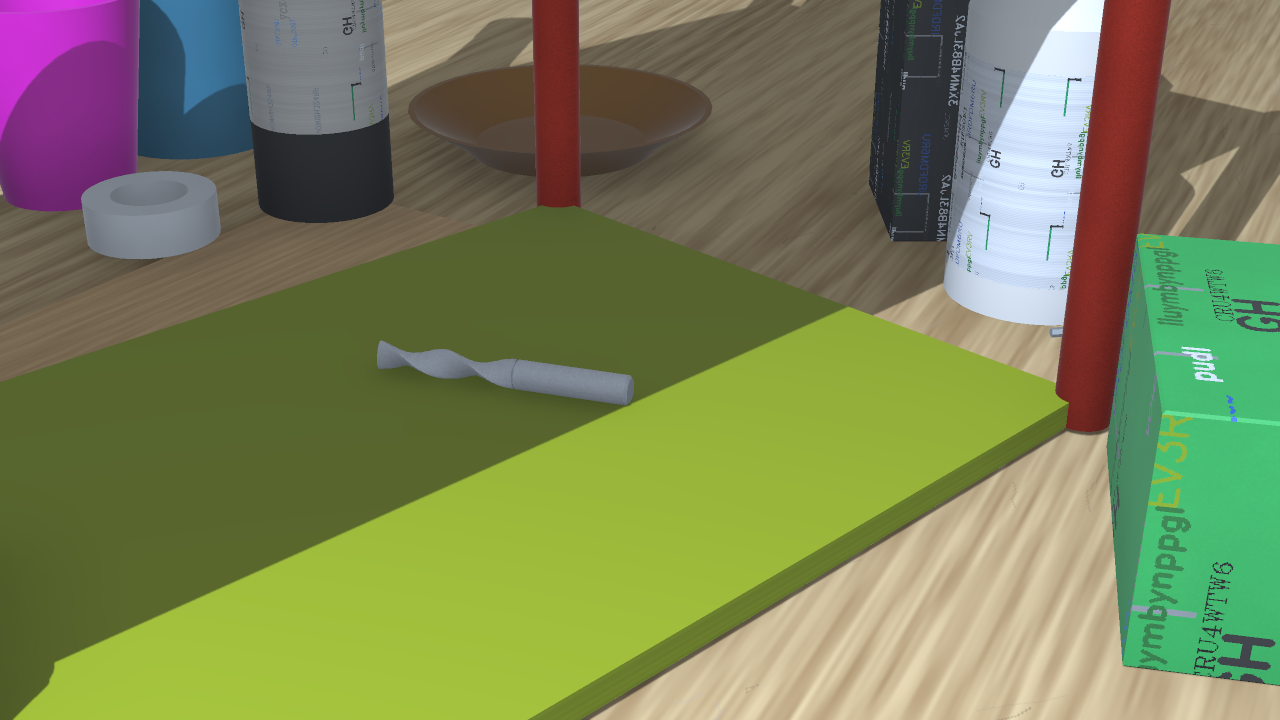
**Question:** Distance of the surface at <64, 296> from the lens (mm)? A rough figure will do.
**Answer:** 657 mm

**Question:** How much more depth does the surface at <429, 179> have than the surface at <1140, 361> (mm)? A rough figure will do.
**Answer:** 313 mm

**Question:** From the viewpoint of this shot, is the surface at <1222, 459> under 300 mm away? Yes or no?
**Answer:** no

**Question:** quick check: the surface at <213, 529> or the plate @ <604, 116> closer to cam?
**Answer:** the surface at <213, 529>

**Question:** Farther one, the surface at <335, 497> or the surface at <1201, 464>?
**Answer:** the surface at <335, 497>

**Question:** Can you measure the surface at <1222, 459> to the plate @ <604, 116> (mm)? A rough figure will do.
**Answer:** 499 mm

